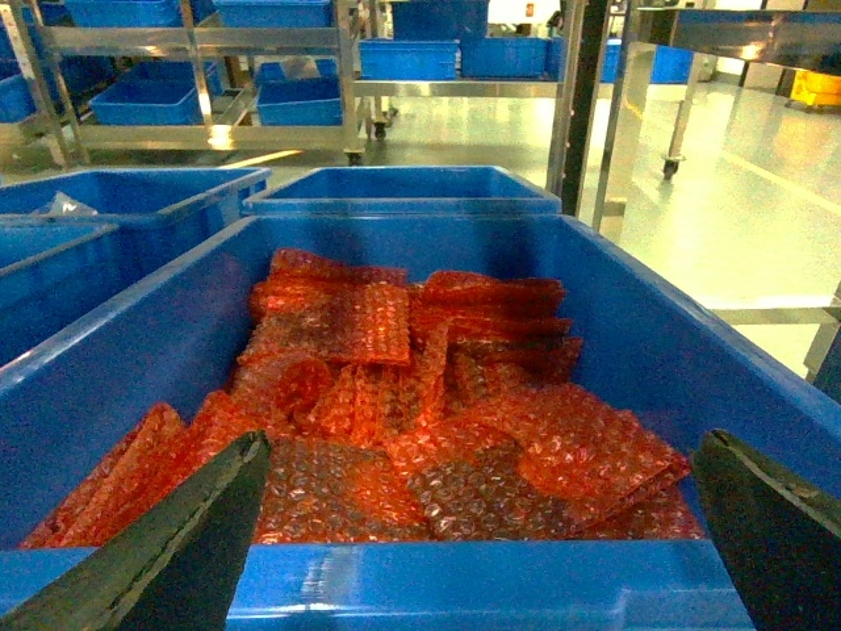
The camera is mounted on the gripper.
Would the gripper have to move left or right to meet the large blue bin at <515, 592>?

Right, as far as I can tell.

